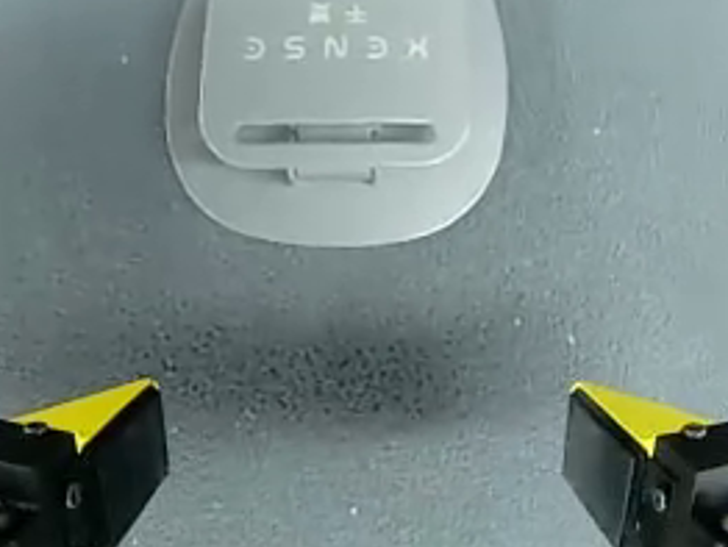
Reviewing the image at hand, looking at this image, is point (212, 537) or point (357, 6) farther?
point (212, 537)

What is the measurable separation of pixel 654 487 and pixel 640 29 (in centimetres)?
12.1

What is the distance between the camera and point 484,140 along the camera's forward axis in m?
0.137

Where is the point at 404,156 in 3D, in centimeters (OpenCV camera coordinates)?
(0.8, -2.4, 11.8)

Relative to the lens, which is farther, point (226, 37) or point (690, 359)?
point (690, 359)

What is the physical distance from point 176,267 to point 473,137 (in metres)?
0.079

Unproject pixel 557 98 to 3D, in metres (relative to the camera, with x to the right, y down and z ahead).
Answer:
(0.049, -0.043, 0.138)

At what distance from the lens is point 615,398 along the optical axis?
95 mm

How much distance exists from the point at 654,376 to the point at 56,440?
0.135 metres

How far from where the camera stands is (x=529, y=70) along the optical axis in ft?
0.450

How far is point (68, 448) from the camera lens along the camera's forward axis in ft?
0.246

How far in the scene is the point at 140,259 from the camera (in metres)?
0.137

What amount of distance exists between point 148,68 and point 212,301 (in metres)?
0.062

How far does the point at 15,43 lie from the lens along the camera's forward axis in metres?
0.136

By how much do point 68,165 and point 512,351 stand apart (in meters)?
0.121

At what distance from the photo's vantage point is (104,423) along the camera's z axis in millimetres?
87

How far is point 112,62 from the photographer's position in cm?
13.6

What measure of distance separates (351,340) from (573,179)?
0.067 m

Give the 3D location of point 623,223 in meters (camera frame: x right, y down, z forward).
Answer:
(0.066, -0.011, 0.138)

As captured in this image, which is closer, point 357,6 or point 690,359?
point 357,6

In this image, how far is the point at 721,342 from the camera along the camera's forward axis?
0.456 ft
